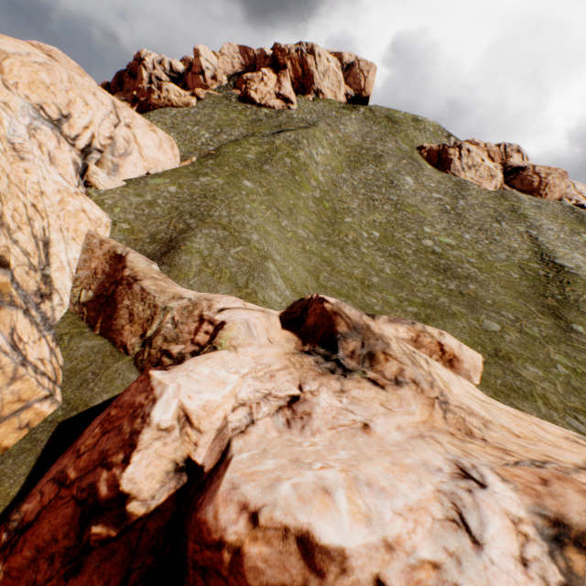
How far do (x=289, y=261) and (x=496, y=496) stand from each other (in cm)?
1782

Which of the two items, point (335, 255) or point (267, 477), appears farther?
point (335, 255)

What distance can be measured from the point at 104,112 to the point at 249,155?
15.1 metres

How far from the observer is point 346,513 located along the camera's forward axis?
532 centimetres

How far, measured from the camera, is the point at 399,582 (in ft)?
15.5

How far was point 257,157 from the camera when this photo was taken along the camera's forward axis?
113ft

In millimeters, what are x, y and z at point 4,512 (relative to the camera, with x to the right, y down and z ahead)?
(-8727, 6625, 8852)

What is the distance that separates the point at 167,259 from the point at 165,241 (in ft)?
7.63

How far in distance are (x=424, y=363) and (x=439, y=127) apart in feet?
258

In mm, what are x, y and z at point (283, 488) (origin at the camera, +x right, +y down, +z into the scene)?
(-190, 3868, 5797)

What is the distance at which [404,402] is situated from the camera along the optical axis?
1167cm

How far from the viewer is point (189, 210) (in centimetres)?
2314

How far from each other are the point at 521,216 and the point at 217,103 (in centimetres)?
5867

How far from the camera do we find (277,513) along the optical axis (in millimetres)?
5312

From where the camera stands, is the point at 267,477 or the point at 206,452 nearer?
the point at 267,477

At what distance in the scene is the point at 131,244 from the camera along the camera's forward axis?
20.0m

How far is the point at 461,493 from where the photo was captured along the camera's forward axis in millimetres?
6465

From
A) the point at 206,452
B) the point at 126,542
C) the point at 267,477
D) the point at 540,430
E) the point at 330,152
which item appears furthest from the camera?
the point at 330,152

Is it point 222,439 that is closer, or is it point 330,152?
point 222,439

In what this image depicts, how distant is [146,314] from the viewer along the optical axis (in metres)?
14.7

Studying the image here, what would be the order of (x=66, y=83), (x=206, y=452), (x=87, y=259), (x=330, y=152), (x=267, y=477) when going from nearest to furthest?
(x=267, y=477) < (x=206, y=452) < (x=87, y=259) < (x=66, y=83) < (x=330, y=152)

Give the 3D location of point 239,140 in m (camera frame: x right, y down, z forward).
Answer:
(-6.84, -19.48, 37.44)

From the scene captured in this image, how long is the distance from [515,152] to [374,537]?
300ft
